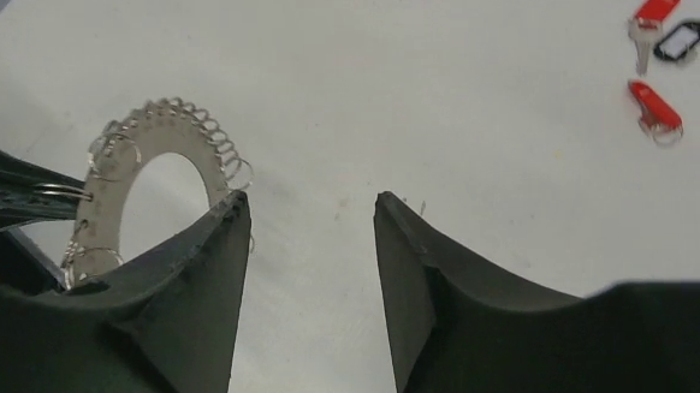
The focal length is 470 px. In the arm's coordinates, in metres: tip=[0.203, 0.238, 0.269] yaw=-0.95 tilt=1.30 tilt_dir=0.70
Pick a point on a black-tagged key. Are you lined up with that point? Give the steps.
Black-tagged key: at (677, 46)
Spot straight below the gripper: (391, 289)
Gap right in the image ~ 0.250 m
Gap up in the image ~ 0.190 m
Image right, in the arm's axes = (cos(yaw), sin(yaw)) = (cos(-0.95), sin(-0.95)) = (0.582, -0.813)
Image up, in the arm's axes = (-sin(yaw), cos(yaw)) = (0.813, 0.582)
Move = gap right * image right + gap up * image up = 0.250 * (0.582, -0.813) + 0.190 * (0.813, 0.582) = (0.300, -0.093) m
Target = tip + move = (0.203, 0.238) + (0.300, -0.093) = (0.503, 0.145) m
Length of the move = sqrt(0.300**2 + (-0.093)**2) = 0.314 m
Lined up (within 0.02 m)? 0.314 >= 0.02, so no
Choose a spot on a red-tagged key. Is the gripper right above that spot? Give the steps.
Red-tagged key: at (660, 4)
Spot straight below the gripper: (391, 289)
Gap right in the image ~ 0.251 m
Gap up in the image ~ 0.235 m
Image right, in the arm's axes = (cos(yaw), sin(yaw)) = (cos(-0.95), sin(-0.95)) = (0.582, -0.813)
Image up, in the arm's axes = (-sin(yaw), cos(yaw)) = (0.813, 0.582)
Move = gap right * image right + gap up * image up = 0.251 * (0.582, -0.813) + 0.235 * (0.813, 0.582) = (0.337, -0.067) m
Target = tip + move = (0.203, 0.238) + (0.337, -0.067) = (0.540, 0.171) m
Length of the move = sqrt(0.337**2 + (-0.067)**2) = 0.344 m
Lined up (within 0.02 m)? 0.344 >= 0.02, so no
